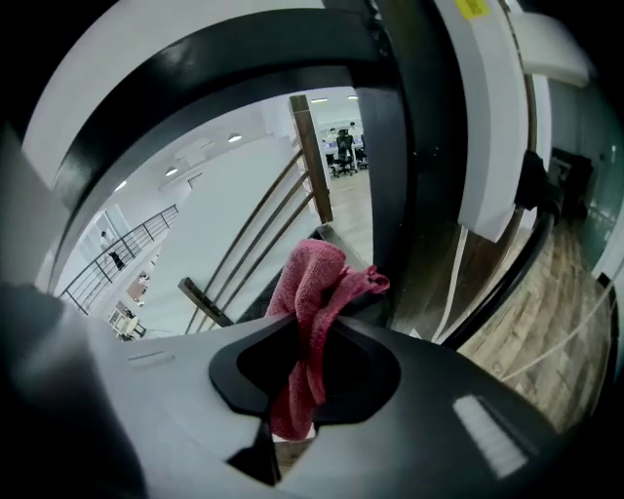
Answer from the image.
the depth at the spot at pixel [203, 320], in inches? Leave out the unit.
74
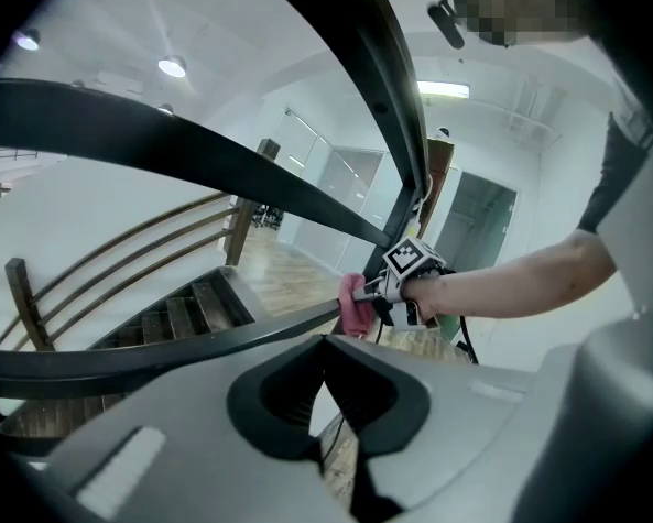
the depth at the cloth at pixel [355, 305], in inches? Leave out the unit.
15
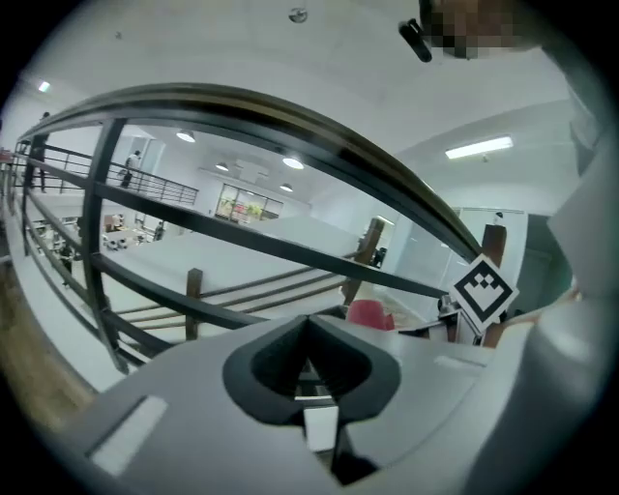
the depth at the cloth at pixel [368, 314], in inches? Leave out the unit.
8
